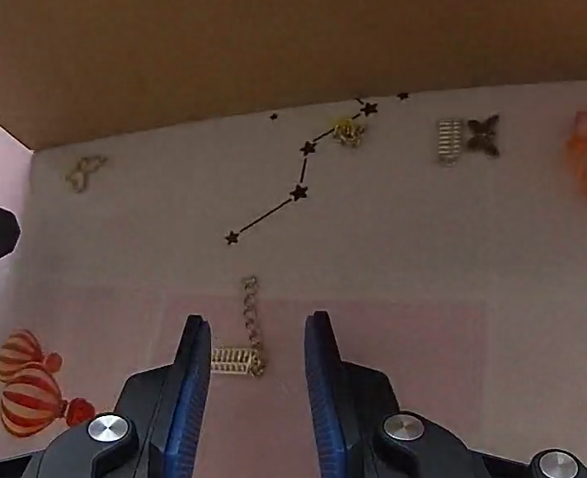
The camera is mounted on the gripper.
Operator: Estimate how far from the lens pixel (21, 99) is. In inches, please. No need to be exact.
Robot: Approx. 7 inches
Operator: Could you estimate how much farther pixel (54, 115) is from the camera than pixel (363, 279)? In inches, please. No need to be exact.
Robot: Approx. 2 inches
Operator: Estimate depth: pixel (260, 134). In inches, please. No need to be exact.
Robot: Approx. 7 inches
